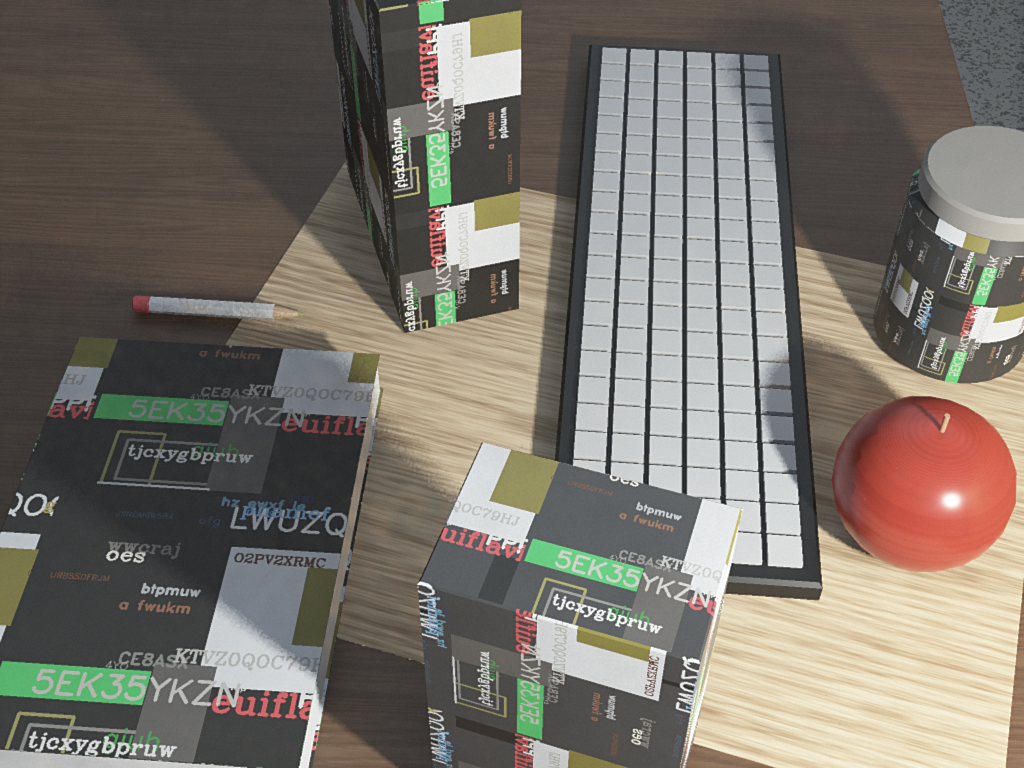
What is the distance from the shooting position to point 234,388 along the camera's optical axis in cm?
70.6

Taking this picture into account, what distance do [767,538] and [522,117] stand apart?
1.221 feet

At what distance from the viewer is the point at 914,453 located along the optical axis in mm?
617

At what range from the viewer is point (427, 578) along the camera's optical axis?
1.537 ft

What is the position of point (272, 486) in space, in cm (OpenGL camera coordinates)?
(-11.6, -4.9, -66.3)

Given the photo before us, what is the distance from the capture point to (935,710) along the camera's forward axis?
2.014 feet

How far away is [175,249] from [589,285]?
0.250 meters

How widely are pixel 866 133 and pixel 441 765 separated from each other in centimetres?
53.0

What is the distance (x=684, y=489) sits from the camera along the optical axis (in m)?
0.680

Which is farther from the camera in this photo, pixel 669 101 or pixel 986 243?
pixel 669 101

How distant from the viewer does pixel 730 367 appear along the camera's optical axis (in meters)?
0.732

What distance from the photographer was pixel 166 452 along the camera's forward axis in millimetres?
677

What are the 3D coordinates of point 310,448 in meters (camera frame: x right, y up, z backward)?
(-0.100, -0.032, -0.679)

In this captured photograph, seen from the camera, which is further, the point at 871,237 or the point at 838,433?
the point at 871,237

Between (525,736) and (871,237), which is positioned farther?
(871,237)

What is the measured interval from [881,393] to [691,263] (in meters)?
0.130

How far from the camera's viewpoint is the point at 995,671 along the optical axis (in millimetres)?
627
